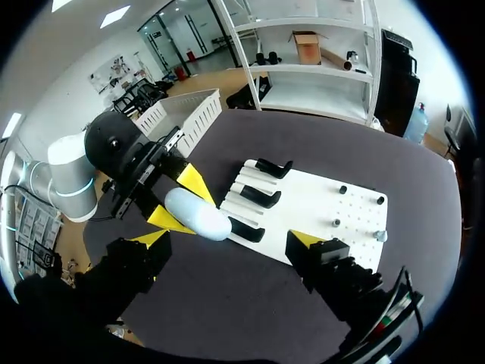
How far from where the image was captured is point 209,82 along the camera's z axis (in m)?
2.88

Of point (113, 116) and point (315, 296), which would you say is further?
point (315, 296)

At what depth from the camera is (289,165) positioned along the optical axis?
24.8 centimetres

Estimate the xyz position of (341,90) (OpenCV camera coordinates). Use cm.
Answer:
(119.5, -96.1, 127.4)

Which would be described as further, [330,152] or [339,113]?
[339,113]

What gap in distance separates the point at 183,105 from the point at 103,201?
0.48 meters

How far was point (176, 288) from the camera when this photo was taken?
0.735 feet

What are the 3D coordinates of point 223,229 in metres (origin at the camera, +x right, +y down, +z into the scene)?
(-0.007, 0.038, 0.111)

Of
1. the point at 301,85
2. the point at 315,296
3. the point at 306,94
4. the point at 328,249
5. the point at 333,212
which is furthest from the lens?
the point at 301,85

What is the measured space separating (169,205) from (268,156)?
25.9 centimetres

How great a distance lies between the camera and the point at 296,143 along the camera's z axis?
32.5cm

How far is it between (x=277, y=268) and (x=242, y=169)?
0.20 metres

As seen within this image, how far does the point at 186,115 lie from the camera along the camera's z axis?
56.3 cm

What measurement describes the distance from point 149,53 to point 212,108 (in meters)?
4.88

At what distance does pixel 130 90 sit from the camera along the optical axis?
8.370ft

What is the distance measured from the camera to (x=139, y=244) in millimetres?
69

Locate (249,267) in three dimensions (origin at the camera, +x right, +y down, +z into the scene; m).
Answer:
(0.024, 0.139, 0.218)

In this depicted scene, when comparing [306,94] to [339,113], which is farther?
[306,94]

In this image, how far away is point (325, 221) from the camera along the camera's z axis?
0.696 feet

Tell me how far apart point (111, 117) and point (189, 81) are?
4.20 metres

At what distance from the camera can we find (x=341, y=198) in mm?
221

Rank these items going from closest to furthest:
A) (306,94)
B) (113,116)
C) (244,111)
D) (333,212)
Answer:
(113,116) < (333,212) < (244,111) < (306,94)

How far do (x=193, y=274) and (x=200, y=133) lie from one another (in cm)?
35.6
